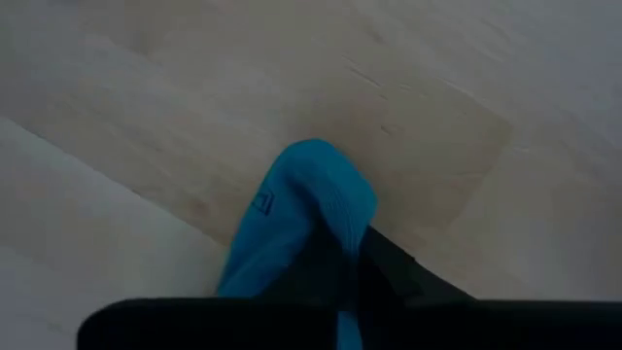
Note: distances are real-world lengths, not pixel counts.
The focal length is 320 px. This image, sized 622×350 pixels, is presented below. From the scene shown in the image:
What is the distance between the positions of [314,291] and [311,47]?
7.8 cm

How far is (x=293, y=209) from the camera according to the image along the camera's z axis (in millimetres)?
102

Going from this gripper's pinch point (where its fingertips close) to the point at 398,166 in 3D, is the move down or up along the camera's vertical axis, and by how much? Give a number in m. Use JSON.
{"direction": "up", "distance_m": 0.022}

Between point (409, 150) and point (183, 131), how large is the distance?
0.257 ft

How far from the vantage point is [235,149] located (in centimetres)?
10.9

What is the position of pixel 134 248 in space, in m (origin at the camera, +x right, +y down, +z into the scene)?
(-0.066, 0.027, 0.115)

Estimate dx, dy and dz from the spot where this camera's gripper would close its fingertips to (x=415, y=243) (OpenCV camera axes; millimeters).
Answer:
(26, 6, 3)

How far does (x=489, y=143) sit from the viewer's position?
0.350 feet

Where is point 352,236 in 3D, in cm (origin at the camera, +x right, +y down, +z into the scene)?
(1.1, 1.7, 8.7)

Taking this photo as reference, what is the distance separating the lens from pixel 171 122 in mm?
108

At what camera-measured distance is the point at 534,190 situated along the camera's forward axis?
0.356 feet

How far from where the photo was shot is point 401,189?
0.109m

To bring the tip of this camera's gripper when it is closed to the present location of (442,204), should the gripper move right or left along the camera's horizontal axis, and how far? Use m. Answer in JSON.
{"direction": "right", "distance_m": 0.035}

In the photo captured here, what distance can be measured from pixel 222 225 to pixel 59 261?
0.064 m

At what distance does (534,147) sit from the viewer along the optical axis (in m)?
0.106

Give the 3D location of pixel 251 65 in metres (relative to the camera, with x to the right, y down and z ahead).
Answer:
(-0.021, -0.037, 0.105)

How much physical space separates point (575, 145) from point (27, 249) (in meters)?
0.200

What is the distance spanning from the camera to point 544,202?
109 millimetres

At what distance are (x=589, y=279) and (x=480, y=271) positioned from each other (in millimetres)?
39

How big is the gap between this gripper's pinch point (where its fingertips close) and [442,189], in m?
0.037

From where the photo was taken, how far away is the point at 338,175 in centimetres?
9.6

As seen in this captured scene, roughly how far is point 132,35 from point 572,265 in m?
0.174
